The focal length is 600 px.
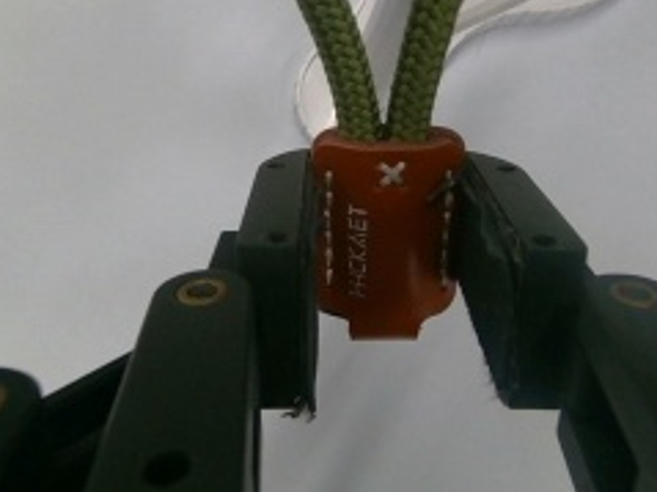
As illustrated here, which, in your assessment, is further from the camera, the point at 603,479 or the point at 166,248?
the point at 166,248

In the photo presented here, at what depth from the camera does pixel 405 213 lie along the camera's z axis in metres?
0.096

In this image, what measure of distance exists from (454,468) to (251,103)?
18.9 centimetres

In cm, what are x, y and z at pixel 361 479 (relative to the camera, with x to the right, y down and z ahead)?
(1.5, 10.4, 27.1)

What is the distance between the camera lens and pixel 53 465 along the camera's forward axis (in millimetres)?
67

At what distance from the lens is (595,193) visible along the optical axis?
0.278 m

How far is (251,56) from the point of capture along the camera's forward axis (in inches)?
10.38

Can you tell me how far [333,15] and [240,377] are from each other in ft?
0.187

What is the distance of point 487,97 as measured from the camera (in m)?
0.272

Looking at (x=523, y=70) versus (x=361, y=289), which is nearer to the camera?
(x=361, y=289)

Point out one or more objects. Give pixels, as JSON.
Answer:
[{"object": "green cord", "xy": [438, 9]}]

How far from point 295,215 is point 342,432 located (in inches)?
8.03

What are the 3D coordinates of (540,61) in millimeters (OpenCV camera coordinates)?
(100, -87, 274)

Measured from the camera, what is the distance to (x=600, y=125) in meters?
0.277

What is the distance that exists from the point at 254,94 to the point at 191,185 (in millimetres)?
49

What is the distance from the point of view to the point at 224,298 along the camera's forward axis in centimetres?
7.6

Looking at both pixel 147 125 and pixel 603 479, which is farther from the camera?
pixel 147 125

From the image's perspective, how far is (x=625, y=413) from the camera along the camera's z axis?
2.42 inches
